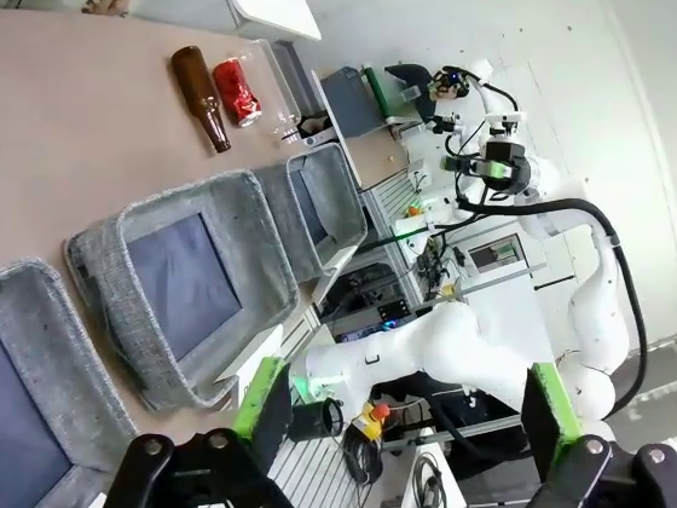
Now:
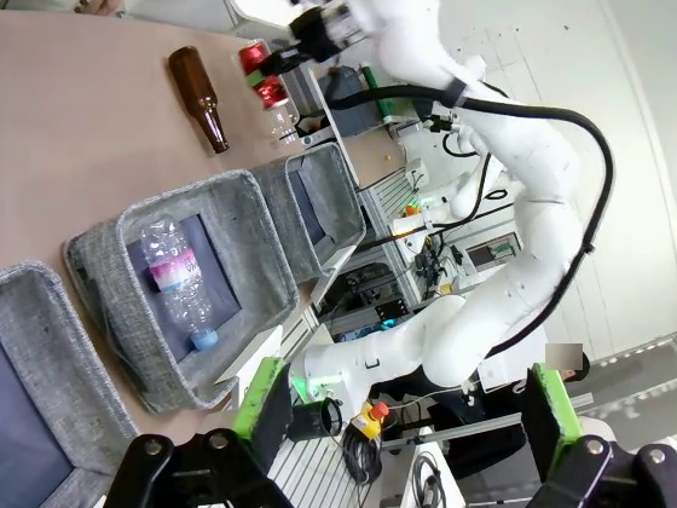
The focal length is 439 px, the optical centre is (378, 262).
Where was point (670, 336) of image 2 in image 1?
[672, 338]
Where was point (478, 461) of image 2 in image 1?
[479, 462]
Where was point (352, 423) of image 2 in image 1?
[353, 424]
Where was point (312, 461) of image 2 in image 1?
[312, 462]
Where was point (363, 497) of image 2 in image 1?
[363, 498]
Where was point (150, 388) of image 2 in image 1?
[149, 386]
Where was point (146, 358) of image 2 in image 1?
[146, 356]
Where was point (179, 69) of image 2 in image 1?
[181, 69]
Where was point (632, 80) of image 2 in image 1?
[635, 81]
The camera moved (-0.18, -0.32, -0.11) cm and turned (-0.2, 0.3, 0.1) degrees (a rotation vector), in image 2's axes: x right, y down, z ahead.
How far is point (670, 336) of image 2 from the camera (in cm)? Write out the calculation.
Match in image 1: (672, 338)
Lens distortion: too large to triangulate
Depth ≈ 343.1 cm
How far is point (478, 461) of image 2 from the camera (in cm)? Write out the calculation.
Match in image 1: (479, 462)
Lens distortion: too large to triangulate
Depth ≈ 253.3 cm
